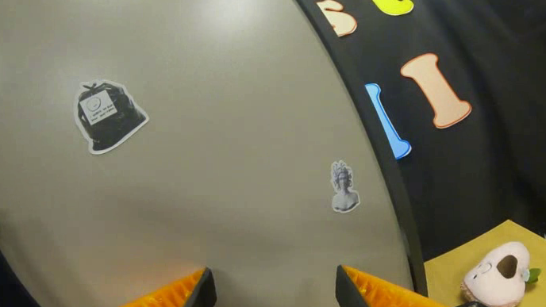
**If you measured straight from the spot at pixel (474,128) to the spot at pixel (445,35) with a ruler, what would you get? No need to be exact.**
43 centimeters

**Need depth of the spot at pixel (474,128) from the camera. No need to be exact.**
66 centimeters

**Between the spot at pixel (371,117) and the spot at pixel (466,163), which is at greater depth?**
The spot at pixel (466,163)

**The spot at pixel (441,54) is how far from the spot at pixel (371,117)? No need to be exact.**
80 centimeters

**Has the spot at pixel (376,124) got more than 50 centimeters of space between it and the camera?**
No

